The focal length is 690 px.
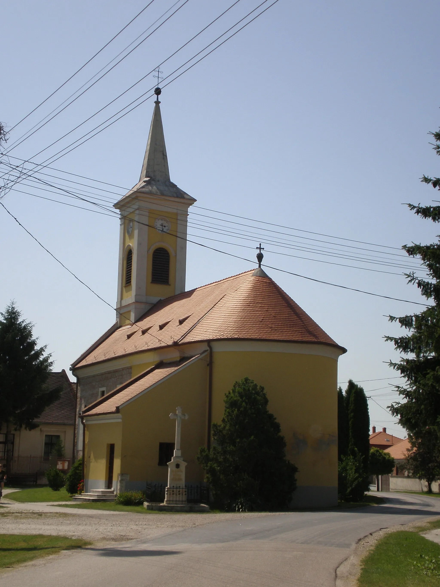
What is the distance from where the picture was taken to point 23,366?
3856cm

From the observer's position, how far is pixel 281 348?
2648cm

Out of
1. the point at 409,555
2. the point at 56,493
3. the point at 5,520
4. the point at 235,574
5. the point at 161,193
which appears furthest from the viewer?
the point at 161,193

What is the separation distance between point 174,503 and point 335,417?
27.2ft

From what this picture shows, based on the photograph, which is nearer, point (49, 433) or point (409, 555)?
point (409, 555)

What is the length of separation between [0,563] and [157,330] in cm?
2232

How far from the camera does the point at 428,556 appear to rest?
1241 centimetres

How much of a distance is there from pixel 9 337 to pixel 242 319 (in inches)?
660

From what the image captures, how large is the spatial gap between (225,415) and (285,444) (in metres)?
2.36

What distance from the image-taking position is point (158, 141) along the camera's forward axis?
41375mm

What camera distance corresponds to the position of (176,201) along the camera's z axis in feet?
128

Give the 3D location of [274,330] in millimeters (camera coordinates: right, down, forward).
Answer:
(2097, 1442, 26750)

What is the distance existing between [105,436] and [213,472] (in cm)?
544

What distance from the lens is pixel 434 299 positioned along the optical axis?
50.1ft

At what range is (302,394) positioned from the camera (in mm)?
26422

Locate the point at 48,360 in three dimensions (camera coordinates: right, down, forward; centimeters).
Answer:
(-984, 387, 3950)

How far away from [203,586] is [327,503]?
1862 cm

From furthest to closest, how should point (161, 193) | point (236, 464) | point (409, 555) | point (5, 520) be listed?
1. point (161, 193)
2. point (236, 464)
3. point (5, 520)
4. point (409, 555)

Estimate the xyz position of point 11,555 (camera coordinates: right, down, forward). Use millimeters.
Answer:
(-3401, 4271, 11234)

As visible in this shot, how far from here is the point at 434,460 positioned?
48656 mm

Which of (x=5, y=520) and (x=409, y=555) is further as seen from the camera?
(x=5, y=520)

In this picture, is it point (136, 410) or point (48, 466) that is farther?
point (48, 466)

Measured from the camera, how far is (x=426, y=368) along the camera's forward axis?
50.5 ft
